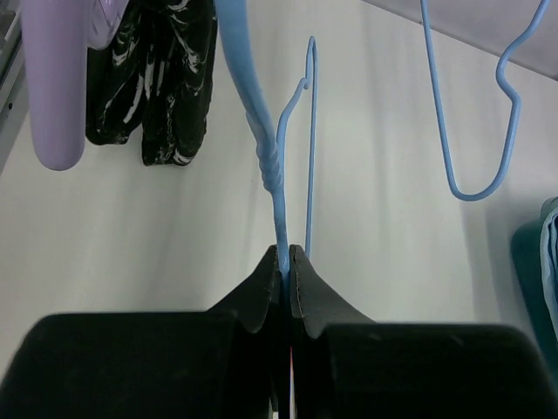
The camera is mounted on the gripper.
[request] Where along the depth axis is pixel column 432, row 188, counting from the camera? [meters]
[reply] 0.540 metres
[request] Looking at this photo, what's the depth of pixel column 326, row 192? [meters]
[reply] 0.478 metres
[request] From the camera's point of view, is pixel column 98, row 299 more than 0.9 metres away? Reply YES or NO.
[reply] NO
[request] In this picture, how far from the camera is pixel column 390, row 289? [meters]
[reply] 0.465 metres
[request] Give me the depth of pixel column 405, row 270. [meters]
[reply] 0.482 metres
